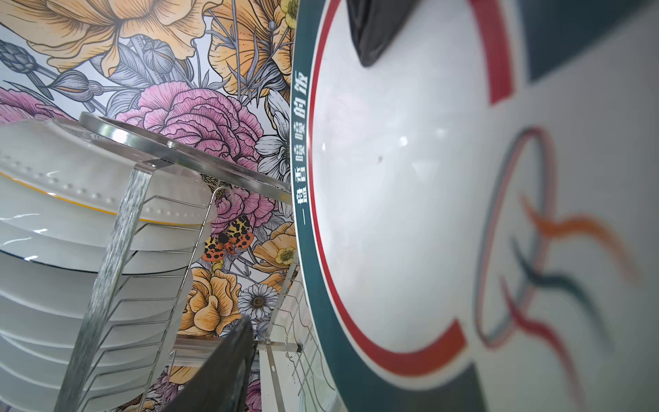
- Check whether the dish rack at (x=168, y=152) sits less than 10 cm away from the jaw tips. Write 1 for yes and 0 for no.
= 0
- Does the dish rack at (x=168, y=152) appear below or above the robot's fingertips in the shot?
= above
